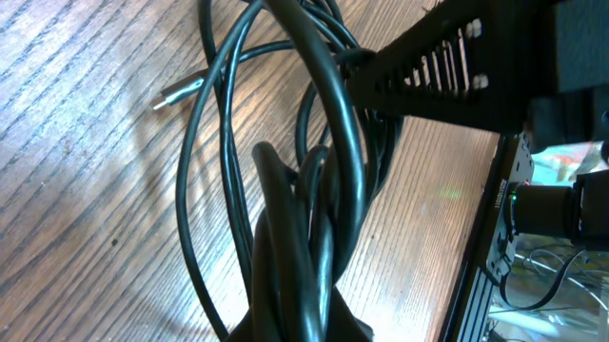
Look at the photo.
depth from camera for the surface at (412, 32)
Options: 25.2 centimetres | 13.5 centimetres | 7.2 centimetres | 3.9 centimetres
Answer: 13.5 centimetres
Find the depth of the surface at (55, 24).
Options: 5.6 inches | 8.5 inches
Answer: 5.6 inches
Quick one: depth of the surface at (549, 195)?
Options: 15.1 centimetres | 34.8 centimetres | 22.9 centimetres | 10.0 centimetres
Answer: 34.8 centimetres
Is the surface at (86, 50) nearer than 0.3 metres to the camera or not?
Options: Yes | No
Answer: Yes
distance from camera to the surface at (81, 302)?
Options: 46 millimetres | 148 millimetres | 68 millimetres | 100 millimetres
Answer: 148 millimetres
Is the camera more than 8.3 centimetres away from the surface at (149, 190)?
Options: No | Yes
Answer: Yes
